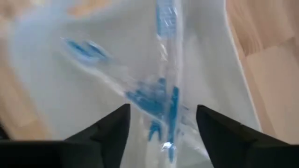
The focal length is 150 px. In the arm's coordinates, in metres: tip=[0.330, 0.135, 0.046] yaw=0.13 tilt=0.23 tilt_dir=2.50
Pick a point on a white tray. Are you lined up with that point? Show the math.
White tray: pixel (219, 70)
Spot straight below the gripper: (167, 92)
Gap right in the image ≈ 0.051 m
Gap up in the image ≈ 0.024 m
Image right, in the arm's axes = (cos(yaw), sin(yaw)) = (cos(0.13), sin(0.13)) = (0.992, 0.130)
Image up, in the arm's axes = (-sin(yaw), cos(yaw)) = (-0.130, 0.992)
Move = gap right * image right + gap up * image up = 0.051 * (0.992, 0.130) + 0.024 * (-0.130, 0.992) = (0.047, 0.030) m
New position = tip + move = (0.330, 0.135) + (0.047, 0.030) = (0.377, 0.165) m
Distance to move = sqrt(0.047^2 + 0.030^2) = 0.056 m
Lined up (within 0.02 m)? 0.056 >= 0.02, so no
